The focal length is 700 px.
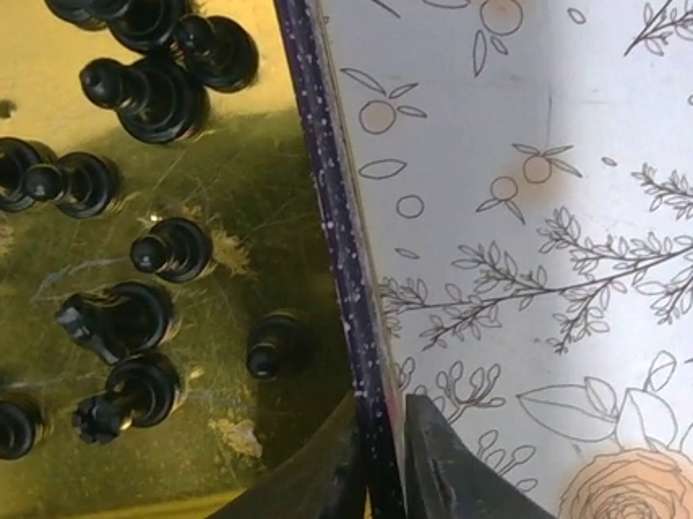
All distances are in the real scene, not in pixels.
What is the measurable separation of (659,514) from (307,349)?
0.10m

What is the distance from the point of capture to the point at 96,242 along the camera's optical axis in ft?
0.58

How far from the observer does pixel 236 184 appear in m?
0.17

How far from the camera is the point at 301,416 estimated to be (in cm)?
17.2

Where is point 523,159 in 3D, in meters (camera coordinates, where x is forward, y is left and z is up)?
(0.168, -0.042, 0.024)

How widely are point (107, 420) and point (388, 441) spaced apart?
0.08 m

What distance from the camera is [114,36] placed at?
0.17 metres

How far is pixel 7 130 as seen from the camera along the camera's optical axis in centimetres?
17.7

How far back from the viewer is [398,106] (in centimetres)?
17.1

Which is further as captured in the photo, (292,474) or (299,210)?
(299,210)

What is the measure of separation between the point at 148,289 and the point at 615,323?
11.4 centimetres

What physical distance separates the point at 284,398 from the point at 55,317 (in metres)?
0.06

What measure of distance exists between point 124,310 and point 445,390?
0.264ft

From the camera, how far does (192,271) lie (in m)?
0.17

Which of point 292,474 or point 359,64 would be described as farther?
point 359,64

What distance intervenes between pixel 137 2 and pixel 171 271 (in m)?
0.06

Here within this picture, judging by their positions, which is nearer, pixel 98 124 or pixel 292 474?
pixel 292 474

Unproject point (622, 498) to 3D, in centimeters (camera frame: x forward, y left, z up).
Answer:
(17.2, -7.1, -6.1)

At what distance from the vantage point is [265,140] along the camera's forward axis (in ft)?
0.55

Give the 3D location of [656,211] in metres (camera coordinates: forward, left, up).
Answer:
(0.165, -0.074, 0.011)

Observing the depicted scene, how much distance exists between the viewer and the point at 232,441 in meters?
0.17
